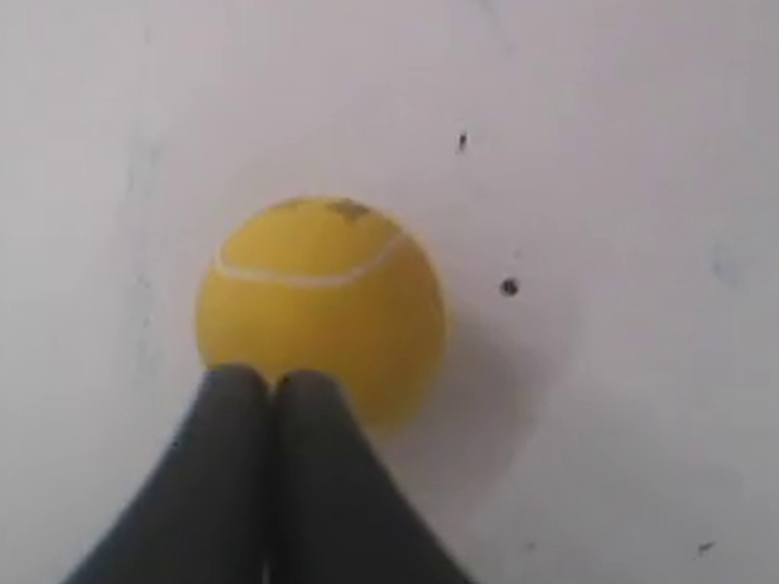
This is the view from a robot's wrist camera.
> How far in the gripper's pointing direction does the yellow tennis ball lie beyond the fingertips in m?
About 0.122 metres.
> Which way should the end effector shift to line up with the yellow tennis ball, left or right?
For the yellow tennis ball, it's right.
